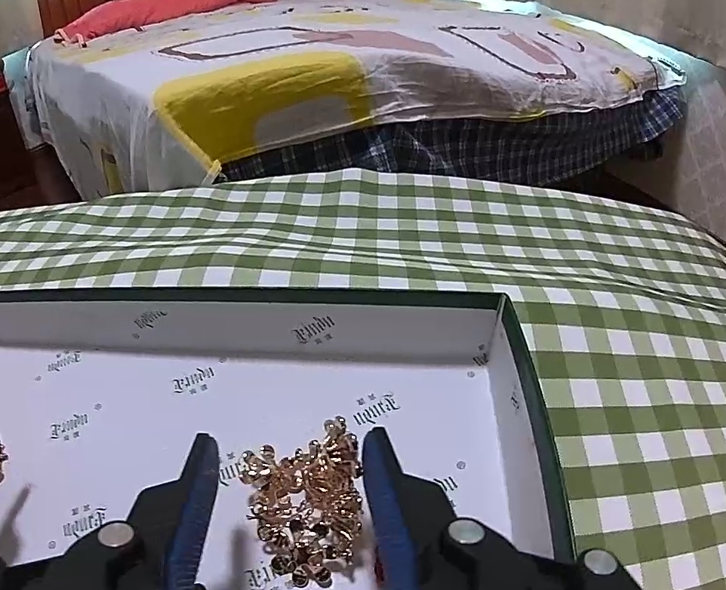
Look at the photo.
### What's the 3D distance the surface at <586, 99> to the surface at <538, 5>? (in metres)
0.851 metres.

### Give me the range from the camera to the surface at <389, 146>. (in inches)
19.4 inches.

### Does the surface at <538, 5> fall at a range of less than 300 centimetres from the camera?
Yes.

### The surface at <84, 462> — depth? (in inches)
5.9 inches.

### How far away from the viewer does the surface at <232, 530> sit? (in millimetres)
135 millimetres.

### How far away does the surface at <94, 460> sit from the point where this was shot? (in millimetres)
150 millimetres.

